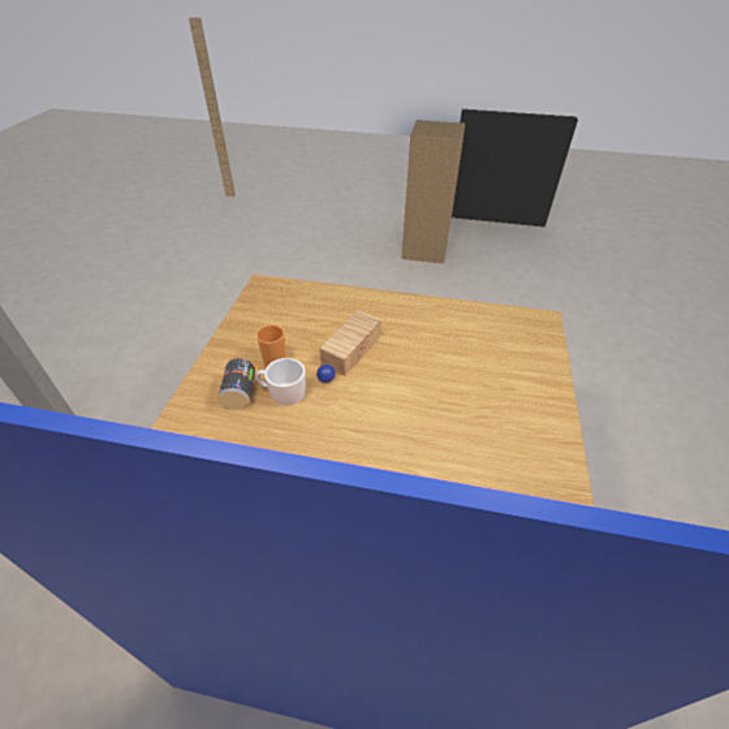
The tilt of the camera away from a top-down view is 45 deg.
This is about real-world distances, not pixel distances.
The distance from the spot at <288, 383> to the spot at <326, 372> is 4 inches.
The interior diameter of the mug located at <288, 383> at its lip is 3 inches.
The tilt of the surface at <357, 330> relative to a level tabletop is 0 deg.
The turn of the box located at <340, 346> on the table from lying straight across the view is 58 deg.
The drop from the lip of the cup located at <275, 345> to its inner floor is 4 inches.
